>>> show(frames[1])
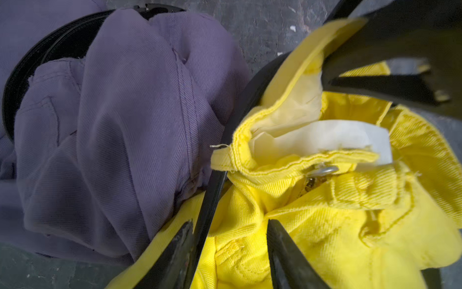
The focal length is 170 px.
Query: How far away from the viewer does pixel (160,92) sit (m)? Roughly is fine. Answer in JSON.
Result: {"result_m": 0.12}
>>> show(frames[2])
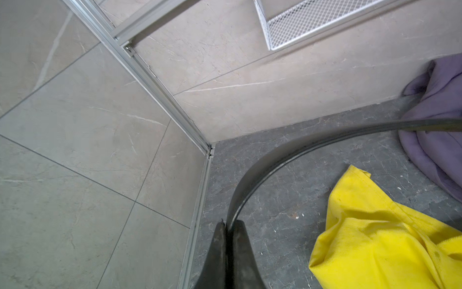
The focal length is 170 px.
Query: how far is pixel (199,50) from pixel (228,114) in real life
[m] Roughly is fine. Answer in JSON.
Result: {"result_m": 0.21}
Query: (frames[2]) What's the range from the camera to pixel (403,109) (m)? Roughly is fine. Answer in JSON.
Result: {"result_m": 0.41}
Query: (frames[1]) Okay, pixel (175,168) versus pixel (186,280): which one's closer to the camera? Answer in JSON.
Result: {"result": "pixel (186,280)"}
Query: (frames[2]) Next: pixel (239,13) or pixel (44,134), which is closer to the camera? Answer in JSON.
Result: {"result": "pixel (44,134)"}
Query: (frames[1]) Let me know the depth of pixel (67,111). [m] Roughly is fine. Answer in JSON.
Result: {"result_m": 0.18}
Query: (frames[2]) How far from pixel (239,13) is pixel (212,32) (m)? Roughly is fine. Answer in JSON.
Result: {"result_m": 0.07}
